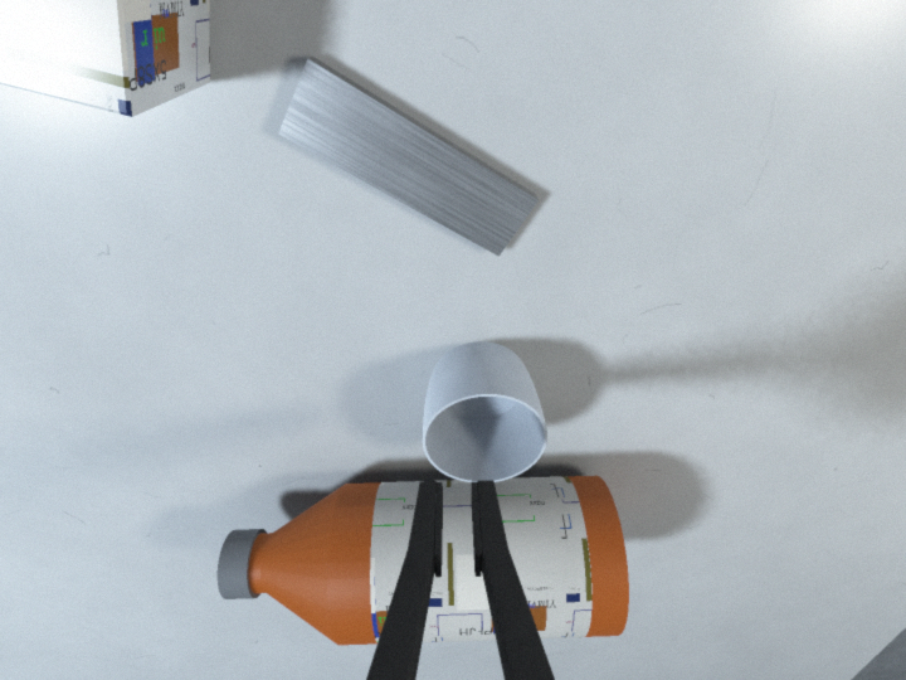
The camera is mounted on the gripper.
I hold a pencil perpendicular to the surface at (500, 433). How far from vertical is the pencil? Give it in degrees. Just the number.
84
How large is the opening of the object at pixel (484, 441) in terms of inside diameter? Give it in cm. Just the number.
4.5
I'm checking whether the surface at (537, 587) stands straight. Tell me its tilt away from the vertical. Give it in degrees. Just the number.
54
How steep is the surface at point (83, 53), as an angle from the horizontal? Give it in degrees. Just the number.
0
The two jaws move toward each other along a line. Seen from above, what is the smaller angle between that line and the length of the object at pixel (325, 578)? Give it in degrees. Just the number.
1
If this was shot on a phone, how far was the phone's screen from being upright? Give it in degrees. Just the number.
55
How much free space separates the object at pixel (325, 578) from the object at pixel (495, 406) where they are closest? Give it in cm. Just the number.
1.9
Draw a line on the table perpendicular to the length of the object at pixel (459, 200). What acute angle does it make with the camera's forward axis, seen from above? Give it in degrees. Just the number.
31
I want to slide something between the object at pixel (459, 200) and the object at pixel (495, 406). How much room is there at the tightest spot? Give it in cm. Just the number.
4.0
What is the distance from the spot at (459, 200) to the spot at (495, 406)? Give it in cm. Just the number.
9.7
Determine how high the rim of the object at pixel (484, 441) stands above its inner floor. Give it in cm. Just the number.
3.4
